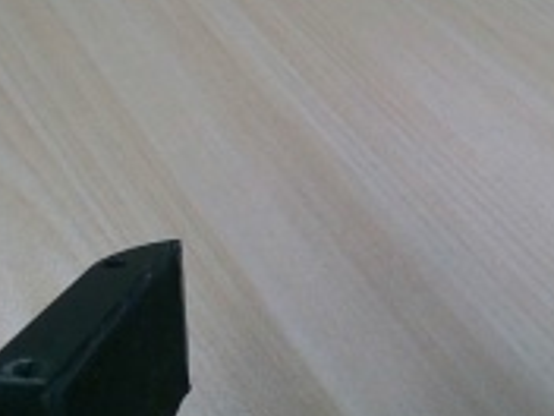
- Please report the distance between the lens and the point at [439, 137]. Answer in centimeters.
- 15.4 centimeters
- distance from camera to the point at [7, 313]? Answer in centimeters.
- 14.5 centimeters
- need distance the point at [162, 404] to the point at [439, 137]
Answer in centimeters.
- 9.3 centimeters
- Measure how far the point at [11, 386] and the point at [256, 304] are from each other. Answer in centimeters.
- 7.5 centimeters
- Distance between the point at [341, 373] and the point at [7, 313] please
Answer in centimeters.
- 6.9 centimeters
